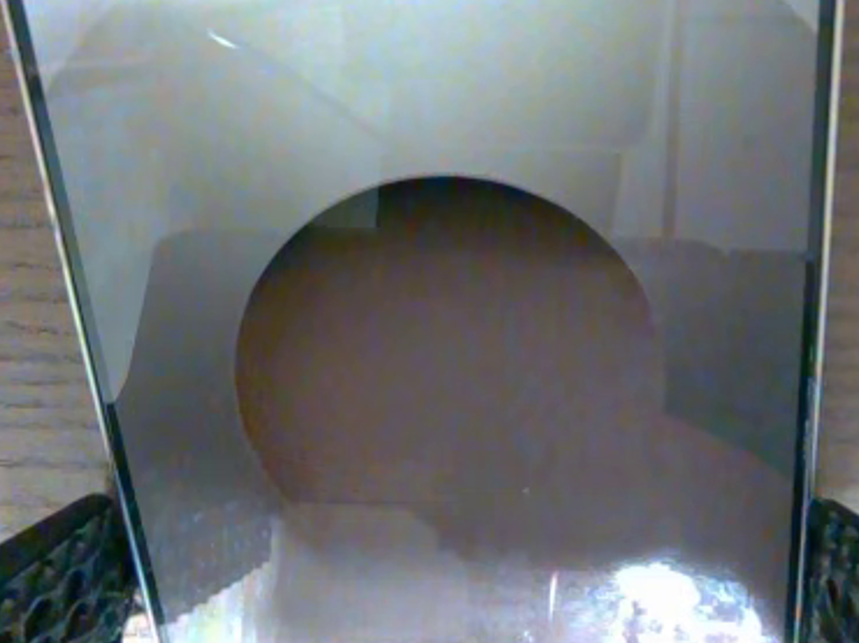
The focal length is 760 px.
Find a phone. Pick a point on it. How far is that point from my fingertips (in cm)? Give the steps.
Where the fingertips would meet: at (455, 542), depth ≈ 9.5 cm
Phone: at (428, 89), depth ≈ 7.6 cm
Ahead = object depth − fingertip depth = 7.6 − 9.5 = -1.9 cm
Right of the fingertips ≈ -0.3 cm
Down from the fingertips ≈ -5.2 cm
Total distance = √(ahead² + right² + down²) = √((-1.9)² + (-0.3)² + (-5.2)²) = 5.5 cm
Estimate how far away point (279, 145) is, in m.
0.078
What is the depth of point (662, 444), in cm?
8.8
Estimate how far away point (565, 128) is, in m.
0.077
